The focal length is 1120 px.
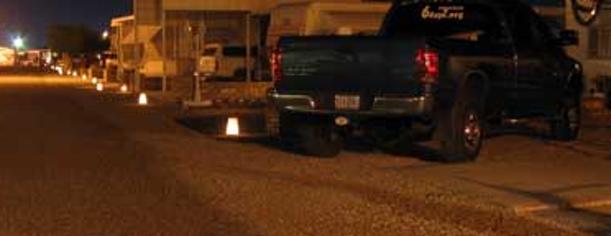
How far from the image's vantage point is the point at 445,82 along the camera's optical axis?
13.1 m

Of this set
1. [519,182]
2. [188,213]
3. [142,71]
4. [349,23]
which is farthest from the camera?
[142,71]

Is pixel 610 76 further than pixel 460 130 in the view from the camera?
Yes

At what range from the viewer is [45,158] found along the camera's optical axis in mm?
14284

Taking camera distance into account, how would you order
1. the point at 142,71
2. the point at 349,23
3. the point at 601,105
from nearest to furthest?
the point at 601,105, the point at 349,23, the point at 142,71

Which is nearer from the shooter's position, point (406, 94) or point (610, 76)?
point (406, 94)

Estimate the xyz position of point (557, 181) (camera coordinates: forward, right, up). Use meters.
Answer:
(11.79, 2.63, -0.66)

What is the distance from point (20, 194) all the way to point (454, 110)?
520 centimetres

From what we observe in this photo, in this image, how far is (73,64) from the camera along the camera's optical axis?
7478 cm

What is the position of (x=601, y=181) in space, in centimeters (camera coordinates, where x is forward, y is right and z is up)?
(1180, 309, -66)

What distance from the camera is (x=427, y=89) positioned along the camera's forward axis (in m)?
12.9

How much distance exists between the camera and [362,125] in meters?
13.8

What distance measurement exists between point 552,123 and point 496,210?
681 cm

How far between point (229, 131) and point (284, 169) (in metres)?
4.79

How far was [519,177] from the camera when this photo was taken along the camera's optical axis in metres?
12.1

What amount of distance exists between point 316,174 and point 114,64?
1519 inches

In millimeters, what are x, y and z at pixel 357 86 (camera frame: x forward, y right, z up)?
(13428, 618, 383)

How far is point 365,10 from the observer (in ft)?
96.9

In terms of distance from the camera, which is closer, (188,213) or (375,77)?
(188,213)

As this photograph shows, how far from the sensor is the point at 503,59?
1435 cm

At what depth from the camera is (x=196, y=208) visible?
32.7 ft

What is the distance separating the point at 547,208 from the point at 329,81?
4339 millimetres

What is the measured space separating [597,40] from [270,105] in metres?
11.6
